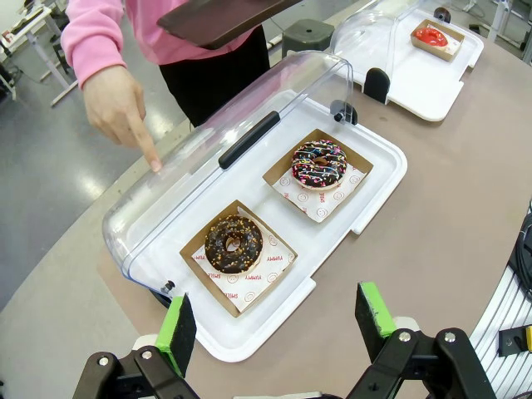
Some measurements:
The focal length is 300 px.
Prompt: Please tell me the depth of the brown cardboard box located at (194, 244) as seen from the camera. In metres, please. Return JSON.
Response: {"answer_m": 0.476}

Prompt: Determine whether the chocolate donut located at (235, 228) is wider than 0.06 m. Return JSON.
Response: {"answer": true}

Prompt: how far away is the chocolate donut located at (235, 228) from the camera in this shot
In metres, please. Return JSON.
Response: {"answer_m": 0.463}

Prompt: Looking at this photo, what's the depth of the dark grey stool located at (307, 33), in metres? Return JSON.
Response: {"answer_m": 1.537}

